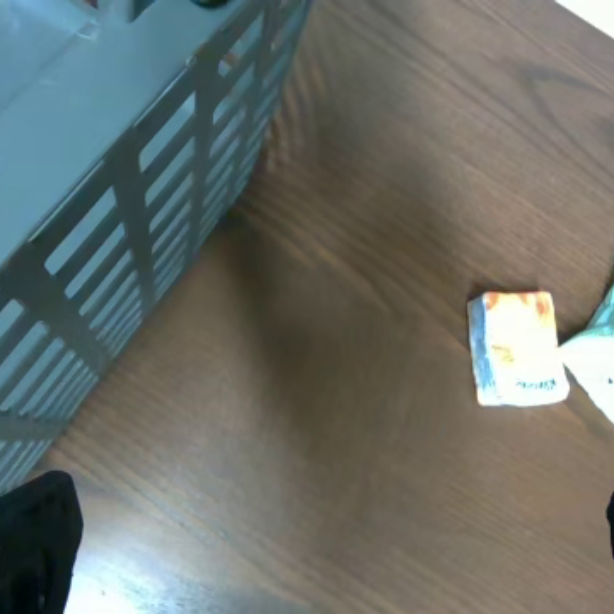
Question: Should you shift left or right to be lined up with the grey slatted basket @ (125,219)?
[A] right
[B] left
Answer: B

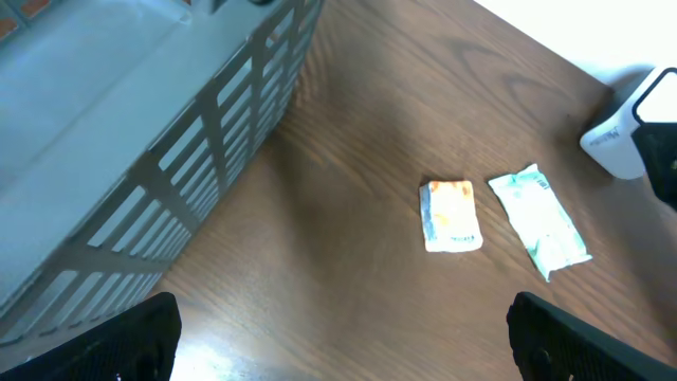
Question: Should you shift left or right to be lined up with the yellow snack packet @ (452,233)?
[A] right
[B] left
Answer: A

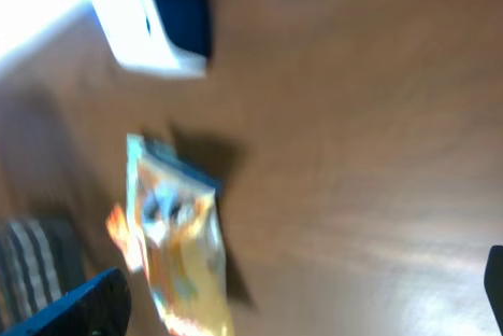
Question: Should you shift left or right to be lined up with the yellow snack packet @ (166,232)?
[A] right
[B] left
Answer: B

